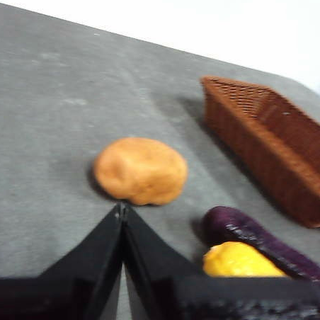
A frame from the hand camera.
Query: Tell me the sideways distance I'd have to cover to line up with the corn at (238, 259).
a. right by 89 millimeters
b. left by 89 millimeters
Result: a.
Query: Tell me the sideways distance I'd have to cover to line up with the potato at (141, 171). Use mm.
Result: right by 16 millimeters
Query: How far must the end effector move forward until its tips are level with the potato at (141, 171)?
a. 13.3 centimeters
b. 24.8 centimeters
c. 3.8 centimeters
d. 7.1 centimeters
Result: a.
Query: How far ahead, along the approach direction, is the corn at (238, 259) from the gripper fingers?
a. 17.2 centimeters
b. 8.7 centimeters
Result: b.
